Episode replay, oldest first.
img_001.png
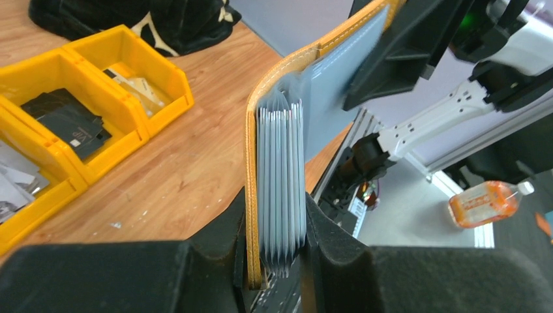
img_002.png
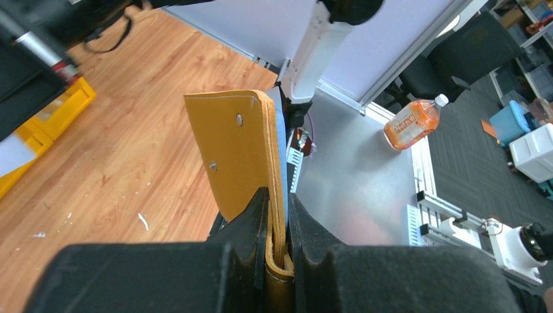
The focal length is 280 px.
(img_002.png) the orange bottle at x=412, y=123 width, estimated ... 108 mm
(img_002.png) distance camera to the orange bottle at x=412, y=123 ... 816 mm
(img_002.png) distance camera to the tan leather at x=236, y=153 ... 151 mm
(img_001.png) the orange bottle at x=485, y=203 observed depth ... 758 mm
